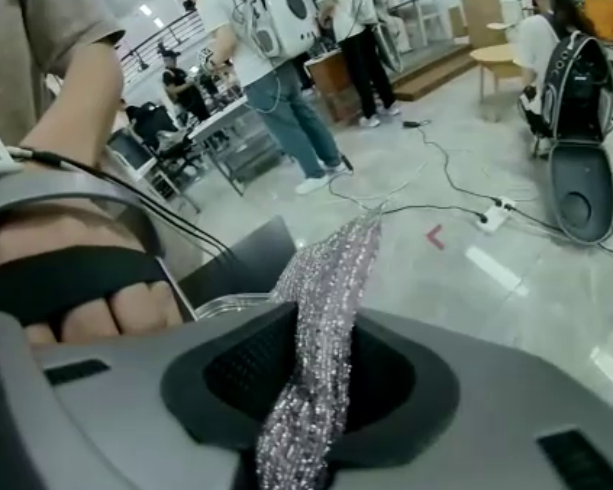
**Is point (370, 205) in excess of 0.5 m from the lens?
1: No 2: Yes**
2

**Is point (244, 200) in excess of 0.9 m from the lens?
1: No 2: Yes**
2

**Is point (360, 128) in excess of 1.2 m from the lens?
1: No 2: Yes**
2

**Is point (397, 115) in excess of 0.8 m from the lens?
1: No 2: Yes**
2

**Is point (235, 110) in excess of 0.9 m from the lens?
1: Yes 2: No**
1

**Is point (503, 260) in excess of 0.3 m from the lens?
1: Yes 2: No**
1

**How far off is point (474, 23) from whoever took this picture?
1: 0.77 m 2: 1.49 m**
2

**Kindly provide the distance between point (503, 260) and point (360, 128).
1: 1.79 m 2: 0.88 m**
1

